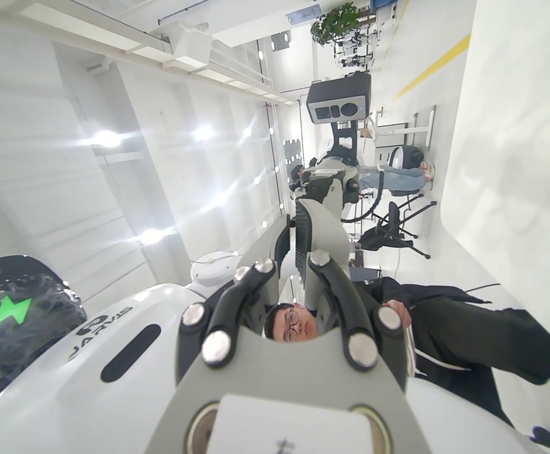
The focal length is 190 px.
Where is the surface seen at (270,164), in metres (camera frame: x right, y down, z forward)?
(-0.744, -1.658, 6.633)

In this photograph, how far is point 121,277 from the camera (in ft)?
11.744

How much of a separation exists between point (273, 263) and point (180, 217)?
15.316ft

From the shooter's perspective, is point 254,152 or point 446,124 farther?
point 254,152

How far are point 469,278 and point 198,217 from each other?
15.263 feet

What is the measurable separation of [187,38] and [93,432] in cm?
552.2

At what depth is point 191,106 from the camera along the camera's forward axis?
438.5 cm

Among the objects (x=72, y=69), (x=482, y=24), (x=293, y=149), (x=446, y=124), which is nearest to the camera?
(x=482, y=24)

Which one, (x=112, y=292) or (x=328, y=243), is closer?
(x=328, y=243)

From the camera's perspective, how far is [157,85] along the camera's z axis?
388.1cm

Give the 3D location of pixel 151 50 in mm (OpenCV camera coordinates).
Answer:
(-2739, -3182, 3753)

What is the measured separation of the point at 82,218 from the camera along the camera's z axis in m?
3.138

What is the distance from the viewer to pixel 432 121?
87.55 inches

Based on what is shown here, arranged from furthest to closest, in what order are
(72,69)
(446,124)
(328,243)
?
(72,69) > (446,124) > (328,243)

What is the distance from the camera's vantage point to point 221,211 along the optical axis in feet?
16.297

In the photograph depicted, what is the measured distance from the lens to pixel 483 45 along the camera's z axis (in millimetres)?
325

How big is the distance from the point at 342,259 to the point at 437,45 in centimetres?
322.3

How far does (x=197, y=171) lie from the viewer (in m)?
4.435

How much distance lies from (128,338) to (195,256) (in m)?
4.614

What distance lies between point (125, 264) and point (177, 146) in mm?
2550

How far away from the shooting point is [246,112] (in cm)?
580.0

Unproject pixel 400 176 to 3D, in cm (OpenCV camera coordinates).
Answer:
(139.2, -45.5, 244.2)

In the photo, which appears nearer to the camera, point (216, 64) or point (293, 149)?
point (216, 64)
